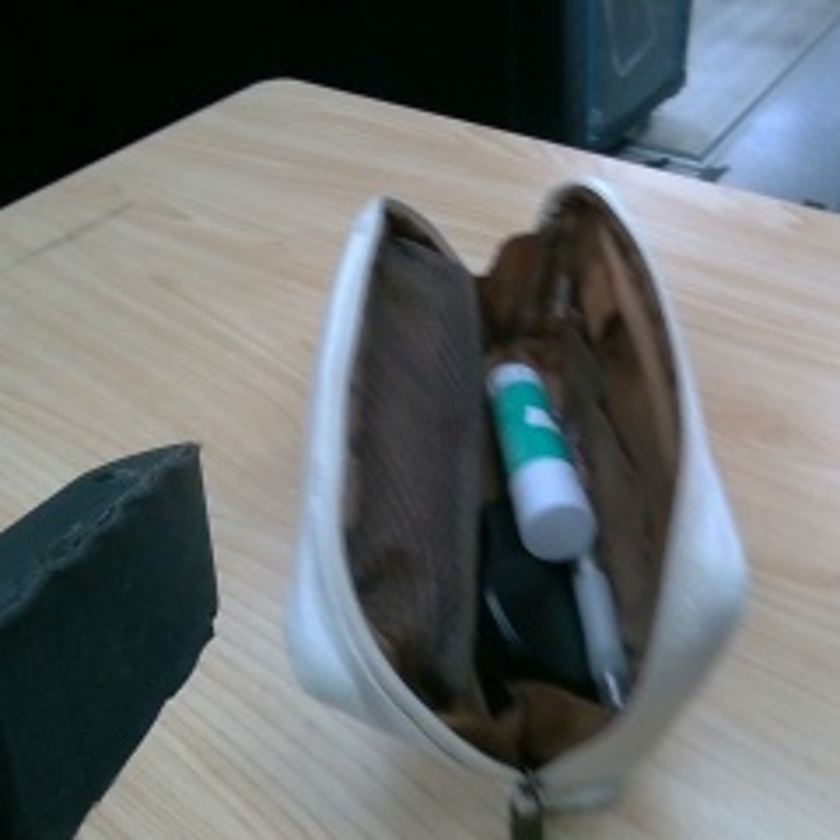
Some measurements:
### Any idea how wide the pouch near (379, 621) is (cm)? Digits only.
10.4

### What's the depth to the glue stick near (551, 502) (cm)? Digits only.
23.6

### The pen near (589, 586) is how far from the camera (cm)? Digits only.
24.5

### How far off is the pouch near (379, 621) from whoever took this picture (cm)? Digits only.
18.5

